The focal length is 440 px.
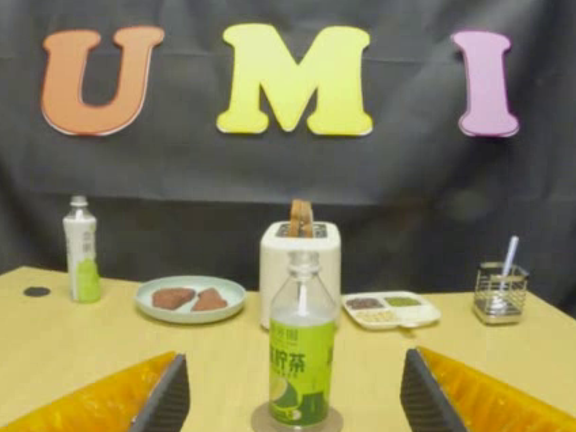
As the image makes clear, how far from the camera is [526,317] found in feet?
2.226

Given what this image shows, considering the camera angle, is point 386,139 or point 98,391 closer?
point 98,391

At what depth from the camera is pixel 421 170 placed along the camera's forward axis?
0.944 m

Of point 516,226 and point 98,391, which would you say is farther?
point 516,226

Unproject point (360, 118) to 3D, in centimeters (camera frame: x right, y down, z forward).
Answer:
(16.1, -24.7, 94.4)

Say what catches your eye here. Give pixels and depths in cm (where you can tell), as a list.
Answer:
- small divided tray (389, 310): 70.9 cm
- plate (192, 299): 78.4 cm
- white toaster (275, 264): 65.8 cm
- wire holder (500, 291)

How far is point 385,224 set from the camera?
0.960 meters

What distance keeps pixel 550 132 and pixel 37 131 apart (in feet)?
4.153

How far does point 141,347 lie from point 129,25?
0.804m

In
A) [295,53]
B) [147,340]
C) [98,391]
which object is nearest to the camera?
[98,391]

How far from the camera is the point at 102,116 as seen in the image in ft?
2.952

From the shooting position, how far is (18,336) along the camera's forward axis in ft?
1.742

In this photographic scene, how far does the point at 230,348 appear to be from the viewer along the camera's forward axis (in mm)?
590

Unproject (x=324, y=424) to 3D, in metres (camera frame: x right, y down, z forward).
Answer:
(0.033, 0.237, 0.384)

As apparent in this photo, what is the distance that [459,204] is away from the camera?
96.9 cm

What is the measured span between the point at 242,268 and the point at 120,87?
53.9 cm

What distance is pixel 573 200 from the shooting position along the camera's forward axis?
96.2cm

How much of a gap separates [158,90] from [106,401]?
91.9 centimetres
